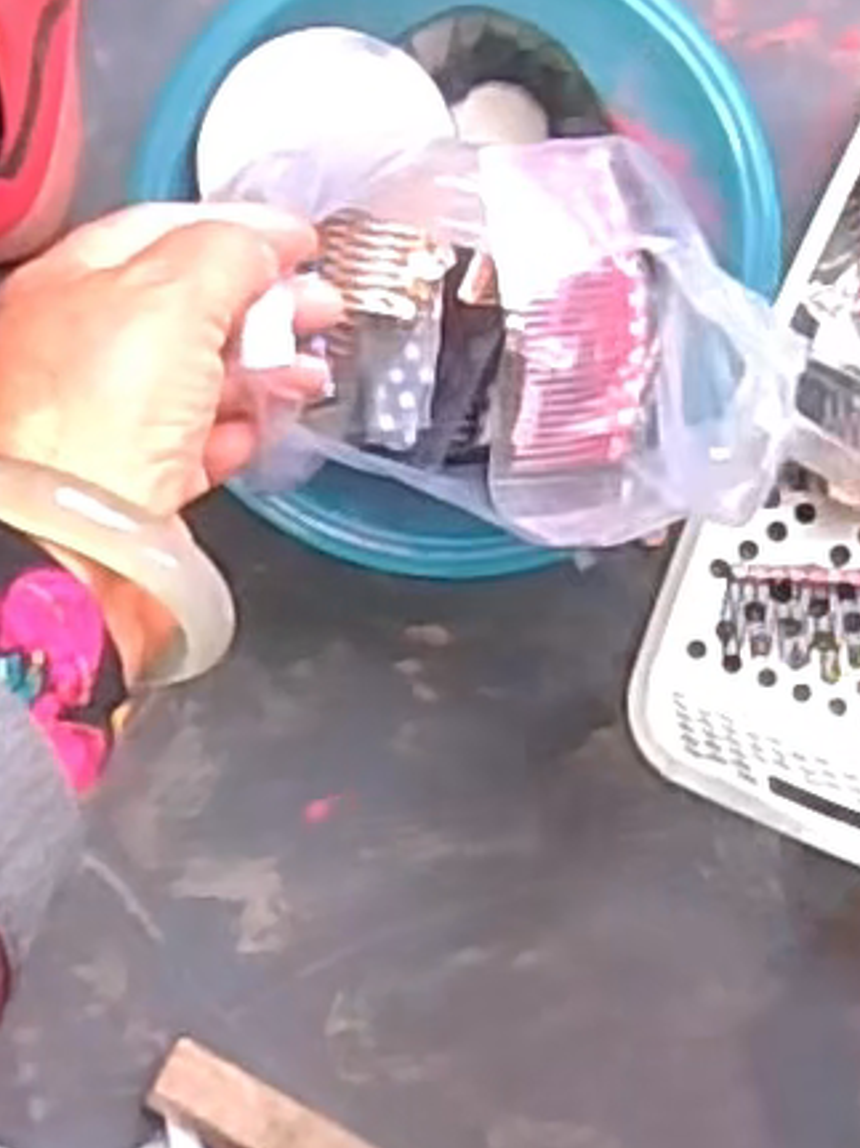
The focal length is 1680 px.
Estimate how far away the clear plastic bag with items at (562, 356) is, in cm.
53.5
